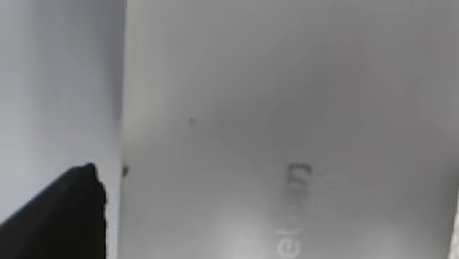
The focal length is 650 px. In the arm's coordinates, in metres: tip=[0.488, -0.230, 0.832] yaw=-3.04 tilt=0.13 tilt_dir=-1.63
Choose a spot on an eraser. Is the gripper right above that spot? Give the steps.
Eraser: pixel (303, 106)
Going straight down, the gripper lands at: (283, 190)
Error right in the image ~ 0.005 m
Error up in the image ~ 0.017 m
Image right, in the arm's axes = (cos(yaw), sin(yaw)) = (cos(-3.04), sin(-3.04)) = (-0.995, -0.101)
Image up, in the arm's axes = (-sin(yaw), cos(yaw)) = (0.101, -0.995)
Move = error right * image right + error up * image up = 0.005 * (-0.995, -0.101) + 0.017 * (0.101, -0.995) = (-0.003, -0.017) m
Target = tip + move = (0.488, -0.230) + (-0.003, -0.017) = (0.485, -0.247) m
Distance to move = sqrt((-0.003)**2 + (-0.017)**2) = 0.017 m
Lined up (within 0.02 m)? 0.017 < 0.02, so yes
